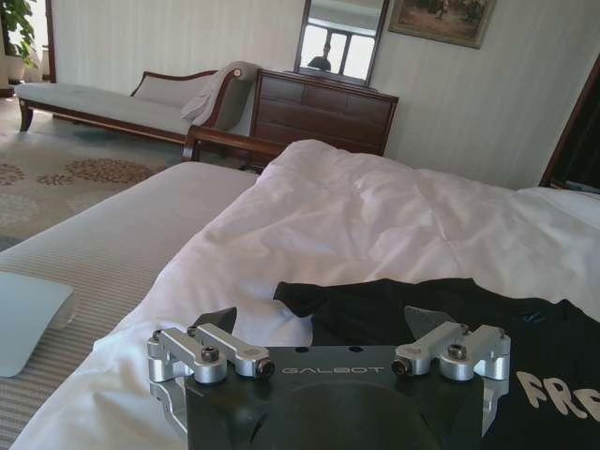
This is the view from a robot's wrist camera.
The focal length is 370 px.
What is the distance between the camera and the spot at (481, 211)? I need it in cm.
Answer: 112.0 centimetres from the camera.
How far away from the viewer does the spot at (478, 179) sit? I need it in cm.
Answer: Close to 358.3 centimetres.
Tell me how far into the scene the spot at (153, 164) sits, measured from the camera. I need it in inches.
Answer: Its depth is about 116.3 inches.
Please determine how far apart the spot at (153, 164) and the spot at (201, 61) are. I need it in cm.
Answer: About 120.6 centimetres, straight-line.
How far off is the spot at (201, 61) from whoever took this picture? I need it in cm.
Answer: 346.8 centimetres from the camera.
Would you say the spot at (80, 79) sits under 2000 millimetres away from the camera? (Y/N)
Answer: N
